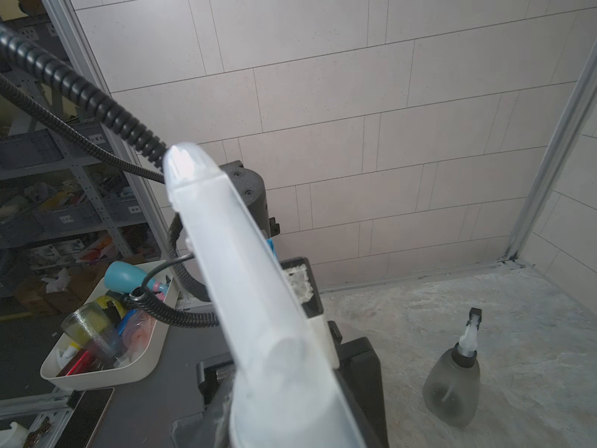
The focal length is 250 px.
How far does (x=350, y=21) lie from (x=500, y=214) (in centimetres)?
64.8

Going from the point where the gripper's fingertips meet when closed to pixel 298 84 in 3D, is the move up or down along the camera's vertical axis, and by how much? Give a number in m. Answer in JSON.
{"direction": "up", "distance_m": 0.330}

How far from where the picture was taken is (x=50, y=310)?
180.1cm

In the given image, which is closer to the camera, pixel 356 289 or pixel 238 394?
pixel 238 394

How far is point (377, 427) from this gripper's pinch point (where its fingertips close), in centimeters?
12.4

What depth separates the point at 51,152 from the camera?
4.919 feet

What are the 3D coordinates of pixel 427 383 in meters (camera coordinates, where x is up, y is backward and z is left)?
(-0.295, -0.499, -0.253)

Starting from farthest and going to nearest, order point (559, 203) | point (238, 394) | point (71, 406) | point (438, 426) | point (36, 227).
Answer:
point (36, 227), point (559, 203), point (71, 406), point (438, 426), point (238, 394)

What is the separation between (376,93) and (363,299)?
1.604ft

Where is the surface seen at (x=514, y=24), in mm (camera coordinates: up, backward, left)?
(364, -547, -421)

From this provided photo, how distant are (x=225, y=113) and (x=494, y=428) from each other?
0.779 metres

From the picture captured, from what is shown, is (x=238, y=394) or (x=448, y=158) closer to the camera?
(x=238, y=394)

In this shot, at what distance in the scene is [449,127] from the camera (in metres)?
0.634

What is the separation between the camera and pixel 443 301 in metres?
0.692

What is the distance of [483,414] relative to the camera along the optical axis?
479 mm

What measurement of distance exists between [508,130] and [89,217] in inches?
92.11

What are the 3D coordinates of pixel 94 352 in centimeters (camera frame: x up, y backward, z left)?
(-28.8, -55.8, 49.4)

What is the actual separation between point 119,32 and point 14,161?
1.797 metres

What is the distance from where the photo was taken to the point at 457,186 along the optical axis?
715mm

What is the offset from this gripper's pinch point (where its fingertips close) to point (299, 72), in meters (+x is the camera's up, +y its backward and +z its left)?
(0.348, -0.448, -0.006)

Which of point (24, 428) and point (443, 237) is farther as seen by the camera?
point (443, 237)

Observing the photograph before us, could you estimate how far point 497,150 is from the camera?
2.215ft

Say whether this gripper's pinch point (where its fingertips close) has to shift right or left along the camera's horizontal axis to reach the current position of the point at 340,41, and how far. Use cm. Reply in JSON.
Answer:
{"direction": "right", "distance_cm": 8.8}

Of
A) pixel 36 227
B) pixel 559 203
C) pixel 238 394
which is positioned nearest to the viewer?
pixel 238 394

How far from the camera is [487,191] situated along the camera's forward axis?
2.398 feet

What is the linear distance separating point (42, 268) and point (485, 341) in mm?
2982

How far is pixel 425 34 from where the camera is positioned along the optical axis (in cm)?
53.7
